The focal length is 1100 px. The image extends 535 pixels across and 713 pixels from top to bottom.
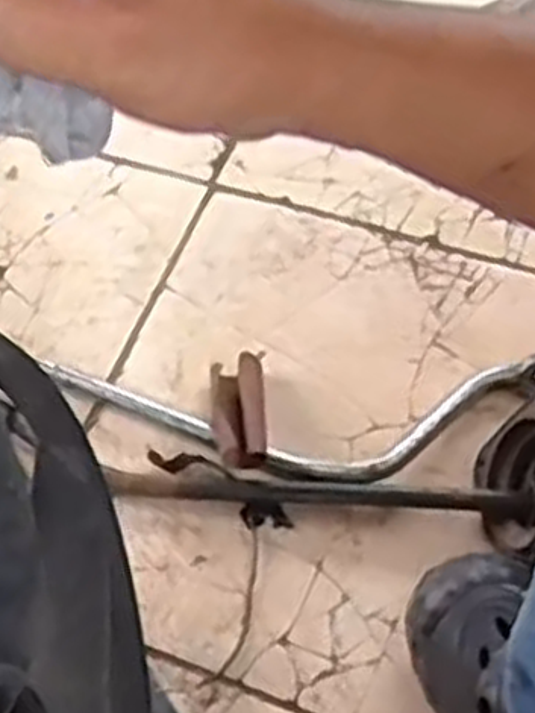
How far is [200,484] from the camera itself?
820mm

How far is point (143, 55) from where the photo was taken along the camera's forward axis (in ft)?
0.986

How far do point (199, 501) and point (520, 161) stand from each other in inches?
21.22

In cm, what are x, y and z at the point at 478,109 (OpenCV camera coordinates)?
(5.8, -6.9, 31.8)

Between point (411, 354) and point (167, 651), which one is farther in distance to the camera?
point (411, 354)

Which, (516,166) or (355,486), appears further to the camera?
(355,486)

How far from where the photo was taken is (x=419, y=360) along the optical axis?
34.71 inches

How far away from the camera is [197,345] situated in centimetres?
89.0

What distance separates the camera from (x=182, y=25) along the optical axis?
0.303 metres

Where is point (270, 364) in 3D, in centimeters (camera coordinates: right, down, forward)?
(0.2, 0.7, 87.8)

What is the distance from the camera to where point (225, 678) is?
0.754 m

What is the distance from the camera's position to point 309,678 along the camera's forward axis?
75.2cm

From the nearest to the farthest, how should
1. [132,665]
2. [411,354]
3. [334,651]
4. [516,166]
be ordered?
[516,166] → [132,665] → [334,651] → [411,354]

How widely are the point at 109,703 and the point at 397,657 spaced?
0.207 meters

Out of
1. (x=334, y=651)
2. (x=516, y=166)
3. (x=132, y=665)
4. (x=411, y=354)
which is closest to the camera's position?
(x=516, y=166)

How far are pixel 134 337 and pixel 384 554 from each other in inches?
10.53

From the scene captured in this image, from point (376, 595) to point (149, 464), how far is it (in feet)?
0.630

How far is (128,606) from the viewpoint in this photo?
669 mm

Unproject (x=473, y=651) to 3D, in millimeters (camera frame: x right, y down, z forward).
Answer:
(129, 186, 706)

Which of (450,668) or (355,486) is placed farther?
(355,486)

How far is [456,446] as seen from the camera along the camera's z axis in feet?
2.789

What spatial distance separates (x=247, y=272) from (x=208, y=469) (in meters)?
0.182

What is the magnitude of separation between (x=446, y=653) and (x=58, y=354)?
0.383 metres
